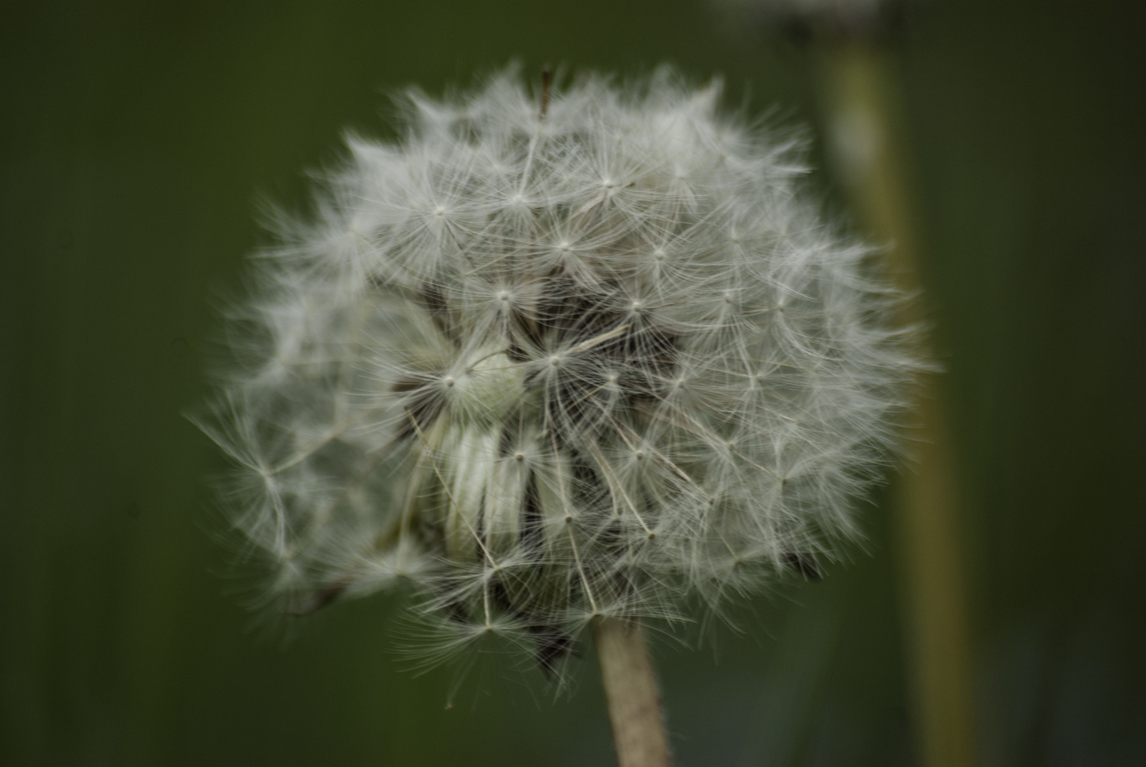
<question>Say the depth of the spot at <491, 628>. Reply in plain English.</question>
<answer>I'd say 60 millimetres.</answer>
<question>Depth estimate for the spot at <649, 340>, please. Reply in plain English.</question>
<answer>It's 62 millimetres away.</answer>
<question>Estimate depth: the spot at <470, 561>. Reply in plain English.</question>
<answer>Close to 60 millimetres.</answer>
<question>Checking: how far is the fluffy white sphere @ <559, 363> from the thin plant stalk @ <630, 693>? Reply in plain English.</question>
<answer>That's roughly 18 millimetres.</answer>
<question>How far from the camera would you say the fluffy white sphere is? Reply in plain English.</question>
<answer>Approximately 60 millimetres.</answer>
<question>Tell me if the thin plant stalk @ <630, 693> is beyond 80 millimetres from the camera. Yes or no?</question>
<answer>no</answer>
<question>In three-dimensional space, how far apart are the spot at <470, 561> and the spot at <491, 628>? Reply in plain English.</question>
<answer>I'd say 4 millimetres.</answer>
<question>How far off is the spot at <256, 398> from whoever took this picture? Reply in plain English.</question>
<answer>About 77 millimetres from the camera.</answer>
